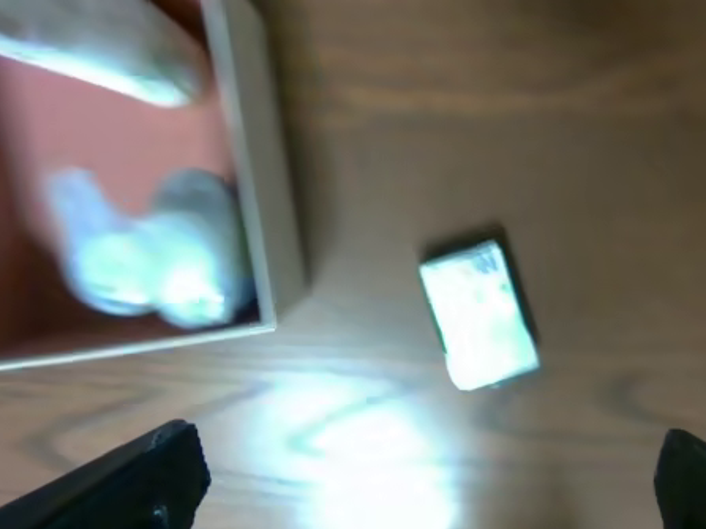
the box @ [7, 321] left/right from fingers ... left: 270 millimetres
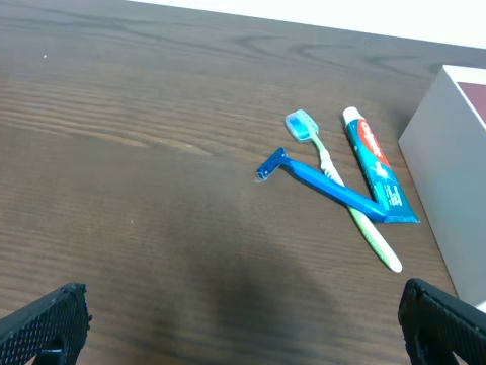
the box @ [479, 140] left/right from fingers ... right: 175 millimetres
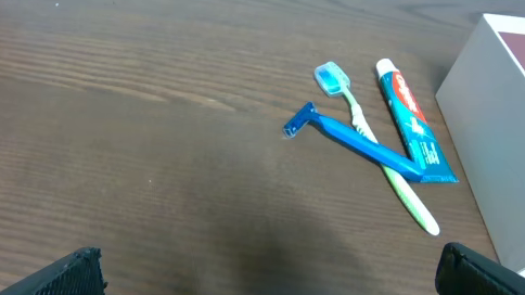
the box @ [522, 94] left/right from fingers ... right: 175 millimetres
